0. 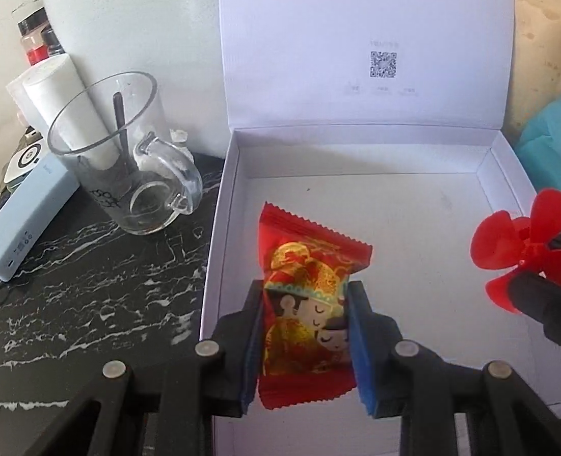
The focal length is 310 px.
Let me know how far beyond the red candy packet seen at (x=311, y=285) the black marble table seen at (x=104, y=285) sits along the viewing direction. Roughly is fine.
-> 5 inches.
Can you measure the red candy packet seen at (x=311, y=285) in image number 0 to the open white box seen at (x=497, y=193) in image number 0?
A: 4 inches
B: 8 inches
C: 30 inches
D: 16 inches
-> B
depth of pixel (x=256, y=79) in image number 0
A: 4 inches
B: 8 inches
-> B
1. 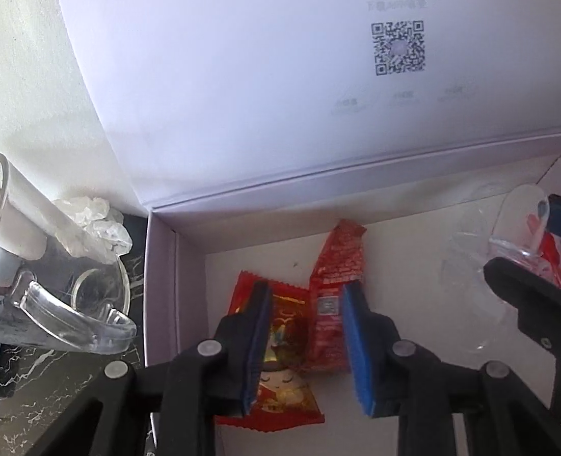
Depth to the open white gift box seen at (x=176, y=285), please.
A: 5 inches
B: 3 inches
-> A
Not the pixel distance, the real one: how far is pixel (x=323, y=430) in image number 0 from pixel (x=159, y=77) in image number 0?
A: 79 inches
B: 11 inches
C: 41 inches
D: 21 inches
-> B
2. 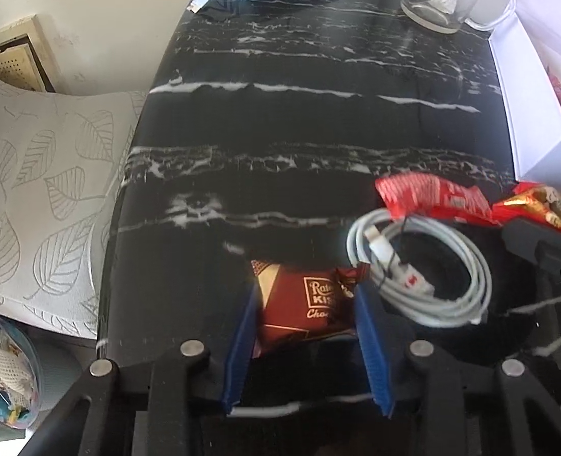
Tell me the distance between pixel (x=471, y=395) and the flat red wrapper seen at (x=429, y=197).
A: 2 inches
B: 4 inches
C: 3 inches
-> B
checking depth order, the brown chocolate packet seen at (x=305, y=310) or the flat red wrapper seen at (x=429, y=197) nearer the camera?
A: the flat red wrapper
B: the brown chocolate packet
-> B
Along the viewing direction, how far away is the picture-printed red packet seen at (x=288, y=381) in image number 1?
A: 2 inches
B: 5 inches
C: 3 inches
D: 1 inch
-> B
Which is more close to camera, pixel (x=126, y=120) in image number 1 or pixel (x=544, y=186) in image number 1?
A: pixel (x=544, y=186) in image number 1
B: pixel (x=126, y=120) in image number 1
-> B
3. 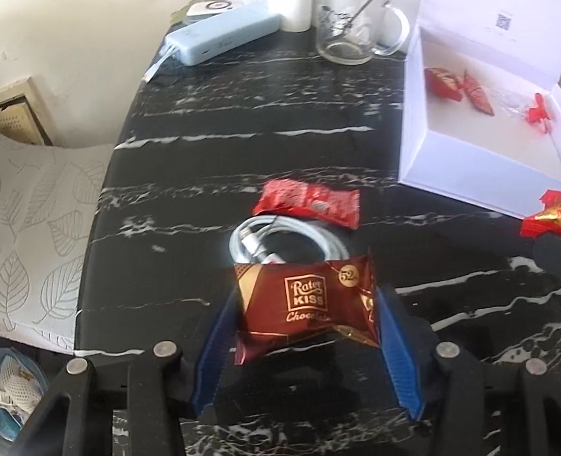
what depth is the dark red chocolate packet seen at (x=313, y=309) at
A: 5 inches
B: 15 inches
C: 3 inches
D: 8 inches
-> A
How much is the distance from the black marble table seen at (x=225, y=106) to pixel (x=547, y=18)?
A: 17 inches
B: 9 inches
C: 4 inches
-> A
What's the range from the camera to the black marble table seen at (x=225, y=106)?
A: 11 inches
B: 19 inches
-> A
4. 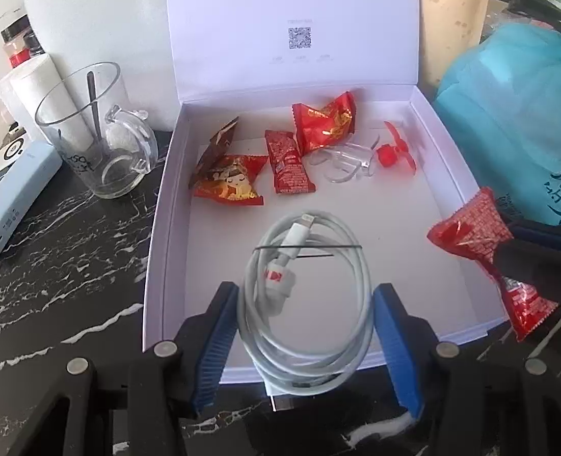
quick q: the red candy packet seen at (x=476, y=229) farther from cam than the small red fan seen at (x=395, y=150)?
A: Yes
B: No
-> B
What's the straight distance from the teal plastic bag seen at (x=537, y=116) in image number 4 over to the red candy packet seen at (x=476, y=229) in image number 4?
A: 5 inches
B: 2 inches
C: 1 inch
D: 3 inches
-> A
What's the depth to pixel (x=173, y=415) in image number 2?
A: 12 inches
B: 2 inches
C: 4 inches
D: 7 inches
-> B
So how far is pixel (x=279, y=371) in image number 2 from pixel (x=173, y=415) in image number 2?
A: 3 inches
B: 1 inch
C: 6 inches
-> A
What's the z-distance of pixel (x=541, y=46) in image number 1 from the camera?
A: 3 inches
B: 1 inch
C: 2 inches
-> A
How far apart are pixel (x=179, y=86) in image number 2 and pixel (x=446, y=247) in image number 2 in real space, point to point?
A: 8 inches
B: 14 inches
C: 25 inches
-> A
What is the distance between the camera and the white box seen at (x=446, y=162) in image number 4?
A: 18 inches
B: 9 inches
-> B
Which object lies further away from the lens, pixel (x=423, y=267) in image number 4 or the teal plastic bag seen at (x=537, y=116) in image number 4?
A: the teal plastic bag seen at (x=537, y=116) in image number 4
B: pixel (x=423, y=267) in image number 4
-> B
